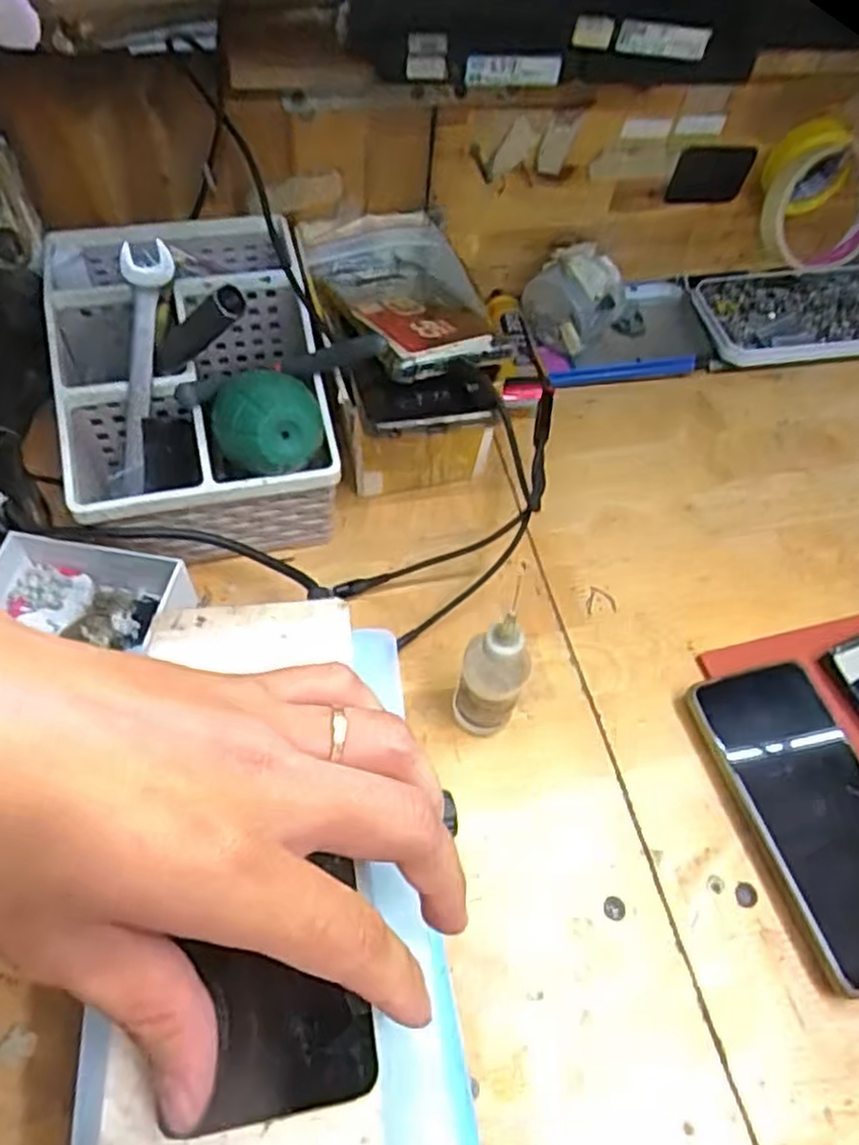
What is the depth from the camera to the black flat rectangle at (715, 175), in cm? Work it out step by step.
Edge pixels: (664, 201), (757, 149)
Real size parallel to the image plane ~ 7.8 cm
Size in the image = sqrt((757 - 664)**2 + (201 - 149)**2) = 107 px
Focal length ~ 740 px
Distance from the camera = focal length * real size / size in the image = 740 * 7.8 / 107 = 53.9 cm
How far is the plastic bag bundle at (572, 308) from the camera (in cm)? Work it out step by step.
Edge pixels: (612, 260), (534, 339)
Real size parallel to the image plane ~ 8.5 cm
Size in the image = sqrt((612 - 534)**2 + (339 - 260)**2) = 111 px
Distance from the camera = focal length * real size / size in the image = 740 * 8.5 / 111 = 56.7 cm
